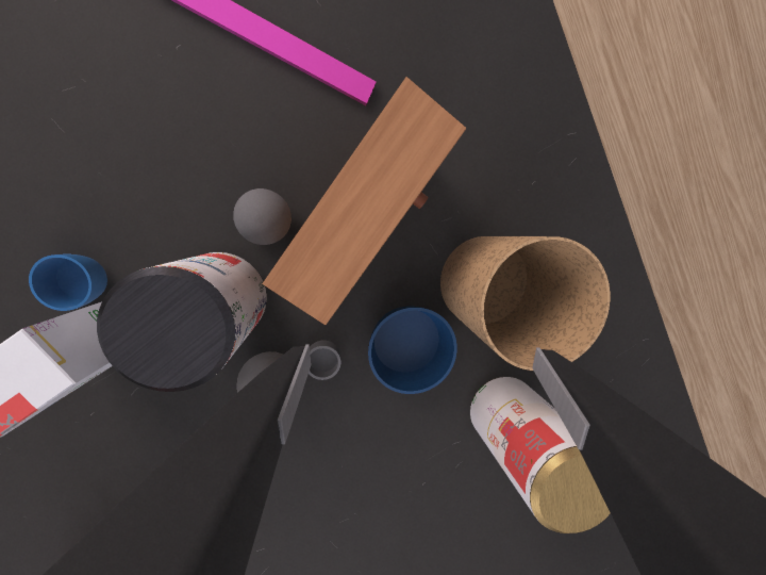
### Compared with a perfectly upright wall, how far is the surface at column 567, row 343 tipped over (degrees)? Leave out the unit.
2

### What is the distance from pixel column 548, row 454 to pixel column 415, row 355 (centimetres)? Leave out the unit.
13.4

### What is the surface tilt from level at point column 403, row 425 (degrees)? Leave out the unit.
0

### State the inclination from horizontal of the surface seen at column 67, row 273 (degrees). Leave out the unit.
0

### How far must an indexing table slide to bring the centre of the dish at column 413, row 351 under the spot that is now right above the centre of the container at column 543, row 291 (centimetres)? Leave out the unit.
9.0

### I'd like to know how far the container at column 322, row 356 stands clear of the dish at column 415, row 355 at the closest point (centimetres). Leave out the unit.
2.6

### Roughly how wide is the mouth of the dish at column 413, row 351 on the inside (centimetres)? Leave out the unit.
7.1

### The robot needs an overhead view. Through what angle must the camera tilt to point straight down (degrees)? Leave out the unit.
12

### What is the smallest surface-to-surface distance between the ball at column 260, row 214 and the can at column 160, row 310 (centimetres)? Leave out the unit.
1.8

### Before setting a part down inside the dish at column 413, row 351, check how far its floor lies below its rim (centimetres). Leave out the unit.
2.9

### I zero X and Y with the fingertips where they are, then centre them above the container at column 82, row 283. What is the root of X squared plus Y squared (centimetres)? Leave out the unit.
22.8

